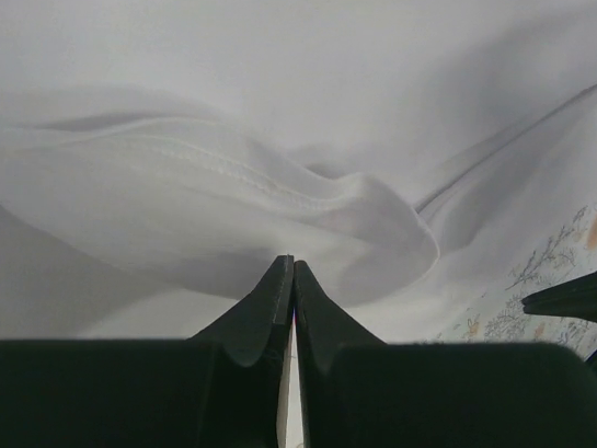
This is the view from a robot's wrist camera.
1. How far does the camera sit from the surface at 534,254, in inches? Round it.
Maybe 14 in.
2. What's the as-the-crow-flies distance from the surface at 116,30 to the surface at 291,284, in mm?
88 mm or so.
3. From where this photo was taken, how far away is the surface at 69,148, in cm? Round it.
Depth: 12 cm.
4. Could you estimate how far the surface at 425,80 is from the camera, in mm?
Approximately 202 mm.
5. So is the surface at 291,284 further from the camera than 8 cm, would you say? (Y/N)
Y
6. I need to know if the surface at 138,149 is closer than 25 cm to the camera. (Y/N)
Y
